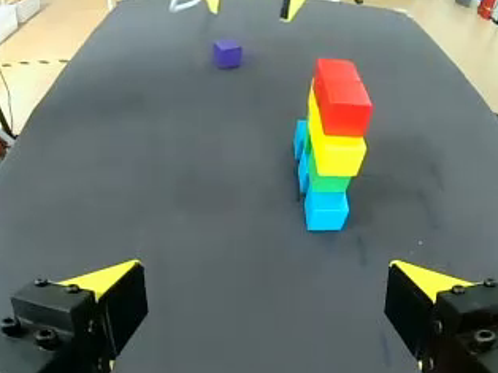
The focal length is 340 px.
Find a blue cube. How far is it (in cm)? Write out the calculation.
Position in the image: (325, 208)
Opposite edges: (305, 210), (348, 210)
Span in the image = 348 - 305 = 43 px
Actual span: about 3.5 cm
Distance = focal length * actual span / span in the image = 340 * 3.5 / 43 = 27.7 cm
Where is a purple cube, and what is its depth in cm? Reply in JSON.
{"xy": [227, 49], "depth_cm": 44.2}
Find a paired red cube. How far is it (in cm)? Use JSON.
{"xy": [340, 92], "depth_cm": 23.3}
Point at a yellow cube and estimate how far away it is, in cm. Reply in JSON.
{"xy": [340, 156], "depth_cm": 24.0}
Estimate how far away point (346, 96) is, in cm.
23.0
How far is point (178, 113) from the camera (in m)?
0.378
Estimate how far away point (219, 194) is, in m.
0.302
